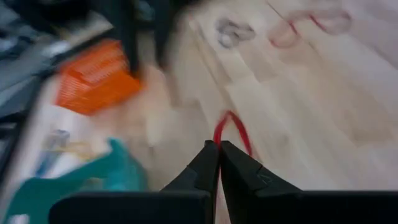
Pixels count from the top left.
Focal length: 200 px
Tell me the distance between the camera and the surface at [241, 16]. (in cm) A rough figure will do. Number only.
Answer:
38
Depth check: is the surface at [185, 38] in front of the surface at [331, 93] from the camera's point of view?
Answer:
No.
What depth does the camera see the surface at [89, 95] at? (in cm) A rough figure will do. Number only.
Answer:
33
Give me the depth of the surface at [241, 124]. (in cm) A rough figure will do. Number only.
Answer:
25
